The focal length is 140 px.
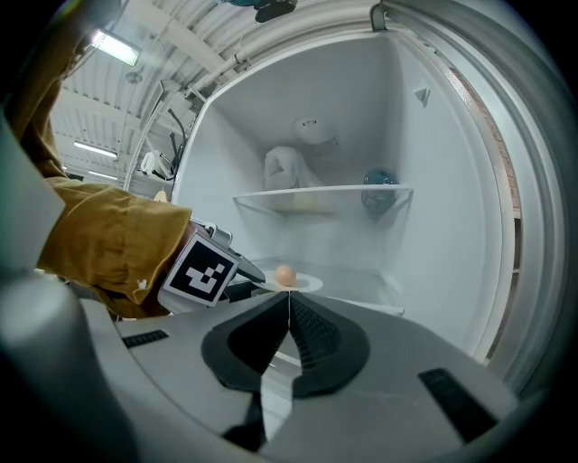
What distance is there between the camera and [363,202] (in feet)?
1.183

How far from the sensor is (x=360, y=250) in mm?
460

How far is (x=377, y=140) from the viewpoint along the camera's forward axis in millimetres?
309

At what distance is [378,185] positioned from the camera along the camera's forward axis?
7.71 inches

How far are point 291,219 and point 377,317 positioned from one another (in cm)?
53.3

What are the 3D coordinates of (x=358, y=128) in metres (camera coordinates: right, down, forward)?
(0.182, -0.265, 0.292)

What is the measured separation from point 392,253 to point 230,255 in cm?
34.5

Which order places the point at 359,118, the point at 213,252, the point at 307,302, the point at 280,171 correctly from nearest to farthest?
the point at 307,302, the point at 213,252, the point at 359,118, the point at 280,171

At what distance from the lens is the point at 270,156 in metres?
0.384

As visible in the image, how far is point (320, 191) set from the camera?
254 mm

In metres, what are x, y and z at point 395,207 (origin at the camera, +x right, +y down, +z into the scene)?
(0.247, -0.050, 0.271)

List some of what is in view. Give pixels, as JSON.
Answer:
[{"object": "glass shelf", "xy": [325, 193]}]

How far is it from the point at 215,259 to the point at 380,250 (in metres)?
0.473

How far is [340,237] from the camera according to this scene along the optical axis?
1.627ft

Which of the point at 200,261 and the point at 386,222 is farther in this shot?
the point at 386,222

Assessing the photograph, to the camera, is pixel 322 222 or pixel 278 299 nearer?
pixel 278 299

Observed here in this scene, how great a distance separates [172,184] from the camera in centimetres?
54.8

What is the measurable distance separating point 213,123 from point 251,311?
41.3 centimetres
